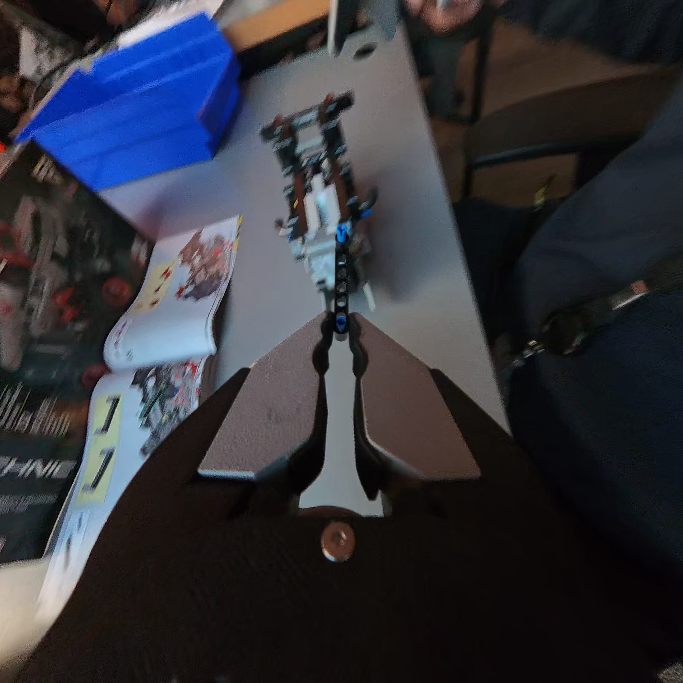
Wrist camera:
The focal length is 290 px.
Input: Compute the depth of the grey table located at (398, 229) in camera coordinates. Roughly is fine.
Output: roughly 0.28 m
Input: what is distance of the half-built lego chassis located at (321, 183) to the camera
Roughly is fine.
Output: roughly 0.23 m
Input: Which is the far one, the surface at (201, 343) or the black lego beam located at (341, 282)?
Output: the surface at (201, 343)
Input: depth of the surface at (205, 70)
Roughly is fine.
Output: roughly 0.50 m
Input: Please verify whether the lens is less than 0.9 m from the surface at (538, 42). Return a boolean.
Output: false
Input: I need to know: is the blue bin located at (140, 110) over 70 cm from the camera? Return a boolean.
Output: false
